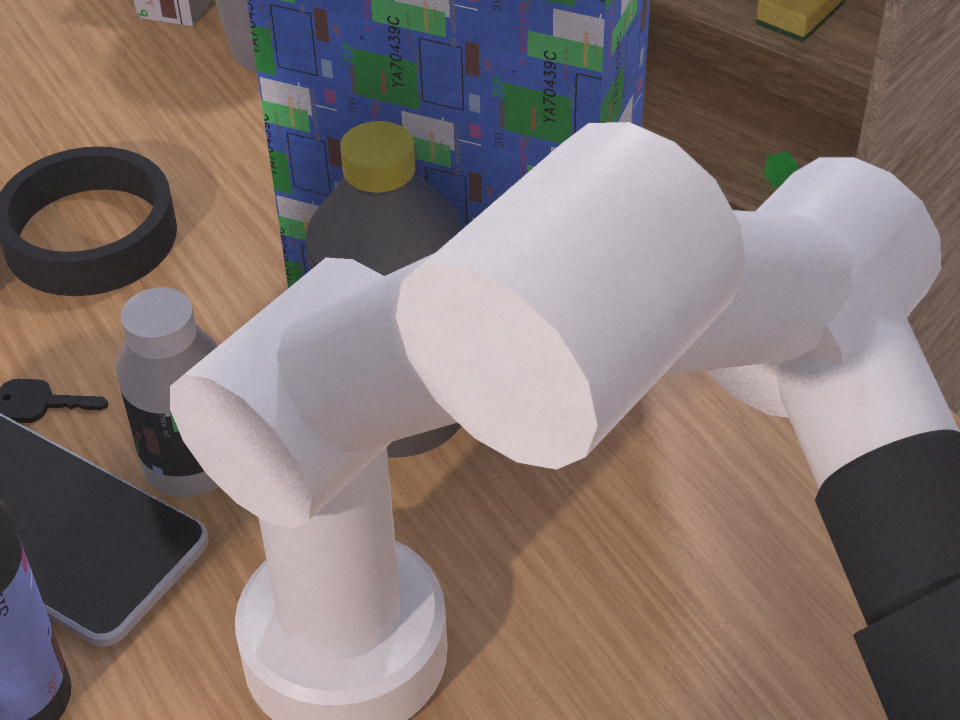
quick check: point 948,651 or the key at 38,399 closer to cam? Point 948,651 is nearer.
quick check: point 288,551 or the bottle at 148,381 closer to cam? Point 288,551 is nearer.
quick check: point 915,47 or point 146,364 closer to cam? Point 146,364 is nearer.
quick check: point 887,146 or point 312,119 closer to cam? Point 312,119 is nearer.
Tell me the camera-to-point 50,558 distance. Around 0.708 meters.
